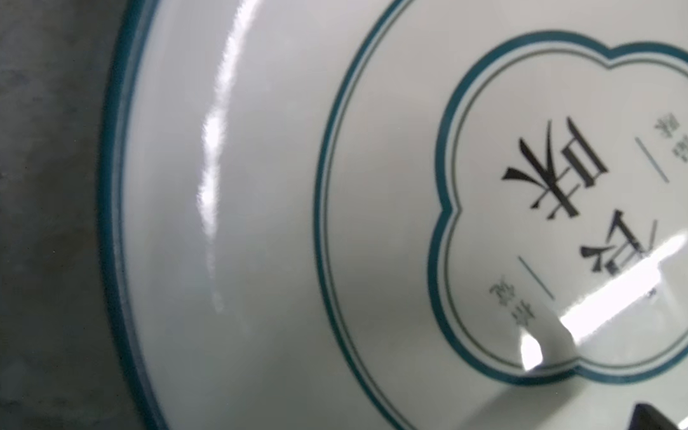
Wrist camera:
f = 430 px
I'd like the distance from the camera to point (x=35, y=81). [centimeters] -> Approx. 11cm
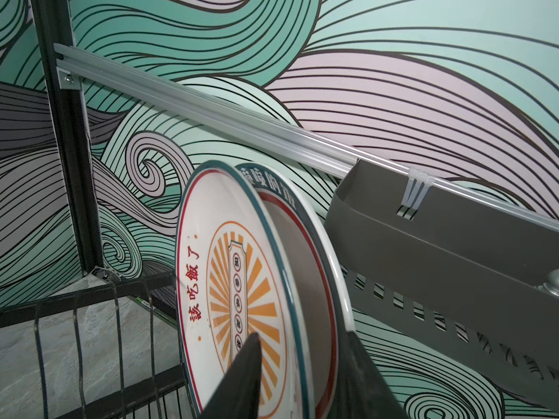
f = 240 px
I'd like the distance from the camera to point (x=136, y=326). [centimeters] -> Approx. 47cm
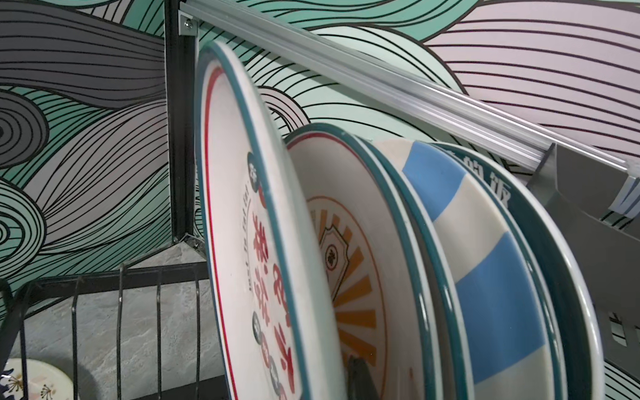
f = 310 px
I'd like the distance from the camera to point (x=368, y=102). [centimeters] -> Approx. 35cm
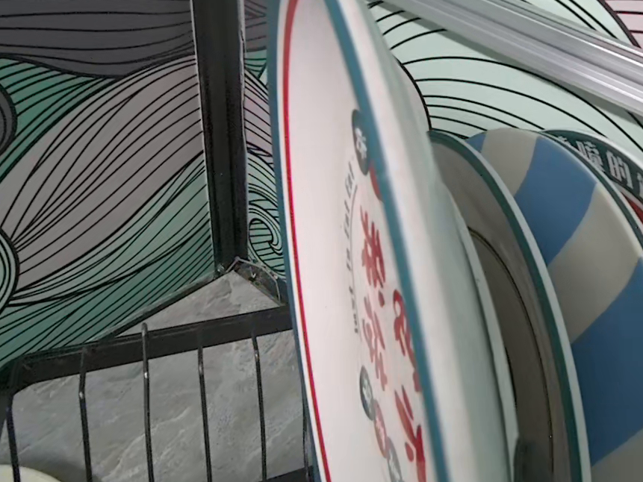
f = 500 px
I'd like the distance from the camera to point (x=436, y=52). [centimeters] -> Approx. 40cm
